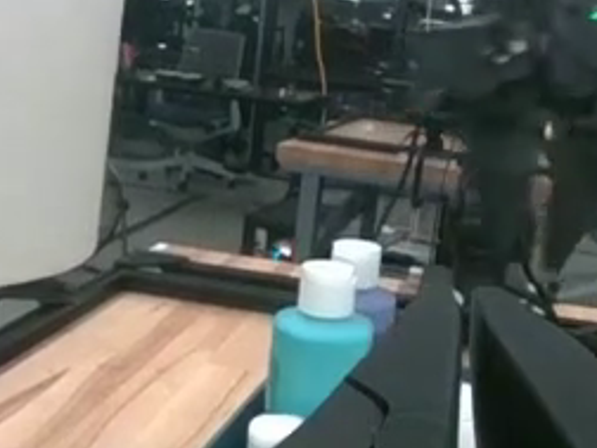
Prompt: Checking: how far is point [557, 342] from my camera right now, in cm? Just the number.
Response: 8.2

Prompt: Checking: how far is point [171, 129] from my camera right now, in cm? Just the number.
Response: 397.0

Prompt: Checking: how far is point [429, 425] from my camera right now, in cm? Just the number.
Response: 6.5

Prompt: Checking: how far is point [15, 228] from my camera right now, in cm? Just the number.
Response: 30.9

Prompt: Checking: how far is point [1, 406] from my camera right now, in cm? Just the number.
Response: 58.1

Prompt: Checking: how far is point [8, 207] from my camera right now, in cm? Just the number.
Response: 30.4

